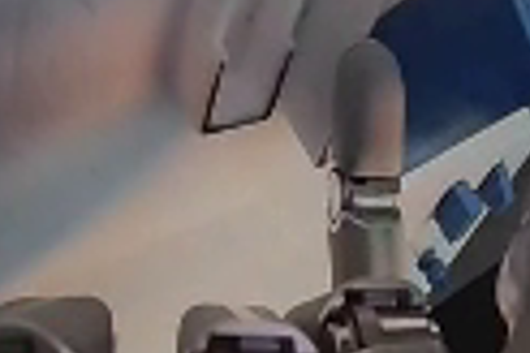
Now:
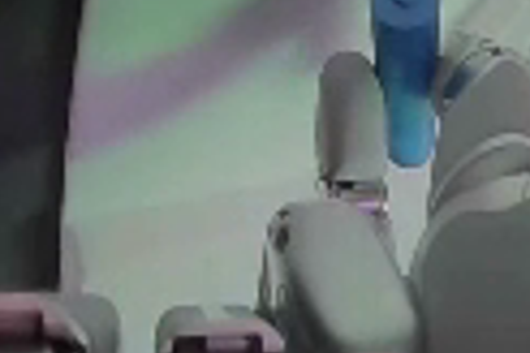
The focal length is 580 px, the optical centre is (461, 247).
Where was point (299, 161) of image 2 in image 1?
[22, 270]
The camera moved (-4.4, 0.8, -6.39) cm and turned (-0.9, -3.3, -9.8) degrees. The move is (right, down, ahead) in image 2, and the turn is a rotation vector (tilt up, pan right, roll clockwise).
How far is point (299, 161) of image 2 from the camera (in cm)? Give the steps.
Same point in image 1: (22, 270)
Lens distortion: too large to triangulate
Depth by eye ≈ 18.5 cm
